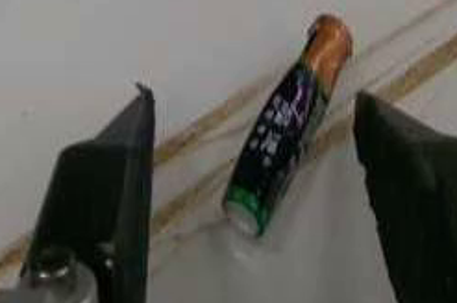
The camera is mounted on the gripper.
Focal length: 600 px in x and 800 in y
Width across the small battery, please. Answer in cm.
1.3 cm

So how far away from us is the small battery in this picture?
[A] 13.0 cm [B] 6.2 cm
[A]

